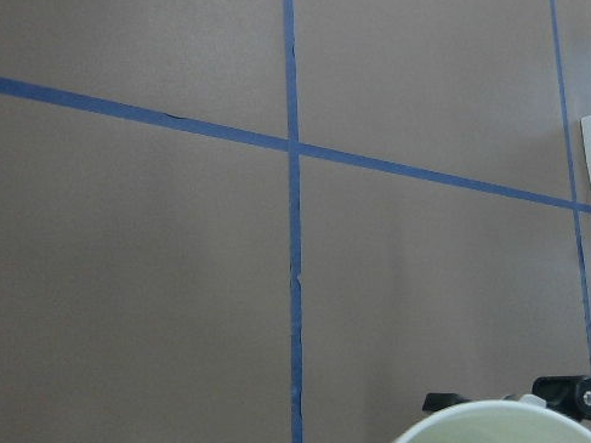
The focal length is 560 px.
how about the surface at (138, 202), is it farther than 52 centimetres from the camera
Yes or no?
No.
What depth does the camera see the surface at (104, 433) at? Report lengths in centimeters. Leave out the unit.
33.0
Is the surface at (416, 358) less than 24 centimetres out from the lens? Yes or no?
No.
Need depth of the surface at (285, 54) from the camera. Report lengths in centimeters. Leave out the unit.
45.9
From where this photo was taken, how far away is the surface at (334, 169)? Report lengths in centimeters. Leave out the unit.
46.2
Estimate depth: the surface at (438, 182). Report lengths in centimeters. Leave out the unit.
52.9
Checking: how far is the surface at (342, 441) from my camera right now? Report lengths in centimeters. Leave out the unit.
41.6
